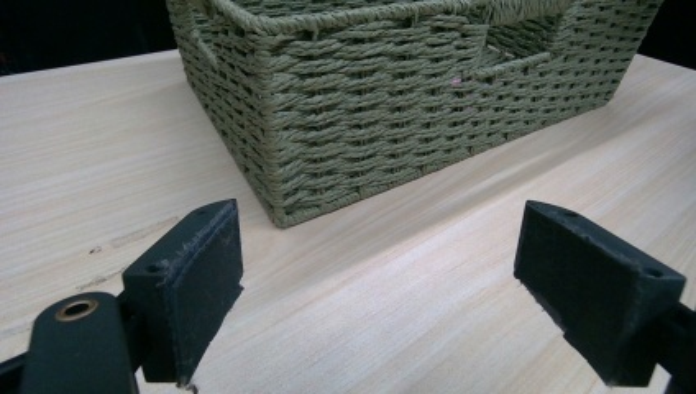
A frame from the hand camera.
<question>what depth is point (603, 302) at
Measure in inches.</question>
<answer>About 2.9in.</answer>
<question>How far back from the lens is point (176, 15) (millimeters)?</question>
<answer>324mm, roughly.</answer>
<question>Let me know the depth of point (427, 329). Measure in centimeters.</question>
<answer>18.5cm.</answer>
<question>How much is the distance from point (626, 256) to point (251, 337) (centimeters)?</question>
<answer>The distance is about 16.1cm.</answer>
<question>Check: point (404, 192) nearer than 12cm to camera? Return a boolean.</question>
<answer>false</answer>
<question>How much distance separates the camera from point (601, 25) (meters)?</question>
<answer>About 0.293m.</answer>
